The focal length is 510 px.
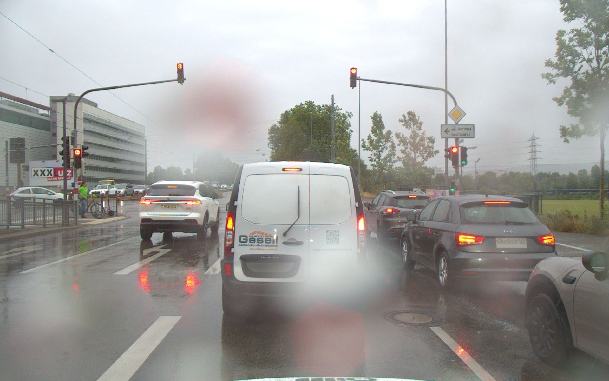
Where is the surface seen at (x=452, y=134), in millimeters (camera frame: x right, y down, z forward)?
(6467, -2292, 23112)

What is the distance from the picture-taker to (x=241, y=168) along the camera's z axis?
5872 mm

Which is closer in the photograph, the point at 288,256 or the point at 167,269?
the point at 288,256

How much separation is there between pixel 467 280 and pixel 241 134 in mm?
3923

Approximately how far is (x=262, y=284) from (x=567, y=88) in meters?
15.5

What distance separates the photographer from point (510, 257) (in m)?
7.26

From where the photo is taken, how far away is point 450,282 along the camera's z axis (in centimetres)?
735

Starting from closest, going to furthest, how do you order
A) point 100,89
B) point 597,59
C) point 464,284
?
point 464,284 < point 597,59 < point 100,89

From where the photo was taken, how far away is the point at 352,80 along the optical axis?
2284 centimetres

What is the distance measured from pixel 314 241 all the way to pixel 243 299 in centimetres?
100

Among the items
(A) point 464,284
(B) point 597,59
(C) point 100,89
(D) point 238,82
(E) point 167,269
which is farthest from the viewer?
(C) point 100,89

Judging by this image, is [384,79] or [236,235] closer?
[236,235]

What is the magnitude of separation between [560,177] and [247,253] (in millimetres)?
19831

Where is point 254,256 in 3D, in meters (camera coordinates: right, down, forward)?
(-0.61, 0.73, 5.69)

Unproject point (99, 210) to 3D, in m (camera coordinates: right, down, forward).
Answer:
(-9.61, 1.02, 23.48)

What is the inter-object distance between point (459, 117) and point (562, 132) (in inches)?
231

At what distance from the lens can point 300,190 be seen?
5.76 m

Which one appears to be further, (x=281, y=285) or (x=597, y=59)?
(x=597, y=59)

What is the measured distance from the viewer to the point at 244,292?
18.4 ft

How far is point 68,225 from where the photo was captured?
19.4 meters

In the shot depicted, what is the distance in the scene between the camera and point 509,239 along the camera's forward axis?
24.1 feet

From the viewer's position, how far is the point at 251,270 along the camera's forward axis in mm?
5600

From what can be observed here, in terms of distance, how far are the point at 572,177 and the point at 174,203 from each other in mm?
16761
